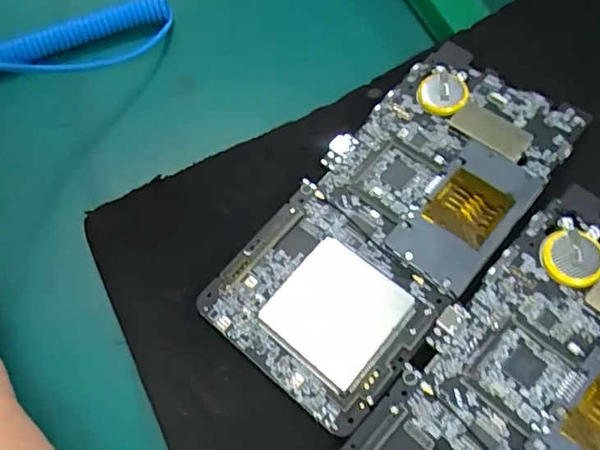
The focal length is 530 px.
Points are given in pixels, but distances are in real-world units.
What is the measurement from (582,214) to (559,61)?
0.348ft

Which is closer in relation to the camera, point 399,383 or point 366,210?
point 399,383

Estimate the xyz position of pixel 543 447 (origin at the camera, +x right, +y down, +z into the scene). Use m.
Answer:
(0.073, 0.066, 0.157)

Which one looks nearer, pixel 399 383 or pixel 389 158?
pixel 399 383

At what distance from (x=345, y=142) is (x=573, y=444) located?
0.428 feet

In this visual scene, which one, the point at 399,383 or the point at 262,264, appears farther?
the point at 262,264

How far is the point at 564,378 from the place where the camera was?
0.166 meters

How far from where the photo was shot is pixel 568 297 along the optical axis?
17.6 cm

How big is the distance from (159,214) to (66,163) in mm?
68

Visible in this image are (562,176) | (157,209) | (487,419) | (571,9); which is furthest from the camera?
(571,9)

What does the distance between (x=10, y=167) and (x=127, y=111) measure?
0.197ft

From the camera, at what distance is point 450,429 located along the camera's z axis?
164mm

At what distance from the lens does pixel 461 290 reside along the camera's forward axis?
182 mm

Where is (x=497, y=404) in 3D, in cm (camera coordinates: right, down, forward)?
(6.3, 5.7, 16.6)

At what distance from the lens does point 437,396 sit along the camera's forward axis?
6.66 inches

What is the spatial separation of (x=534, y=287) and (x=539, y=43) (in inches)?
5.23

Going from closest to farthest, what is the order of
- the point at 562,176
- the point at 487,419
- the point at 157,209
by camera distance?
1. the point at 487,419
2. the point at 562,176
3. the point at 157,209

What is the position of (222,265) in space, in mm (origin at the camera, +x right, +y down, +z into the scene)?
(-29, 15, 198)

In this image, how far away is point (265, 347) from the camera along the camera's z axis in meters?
0.184

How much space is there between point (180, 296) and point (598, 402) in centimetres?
14.3

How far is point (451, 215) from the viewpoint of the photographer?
0.630ft

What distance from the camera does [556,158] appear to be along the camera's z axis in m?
0.200

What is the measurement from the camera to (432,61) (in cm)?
22.2
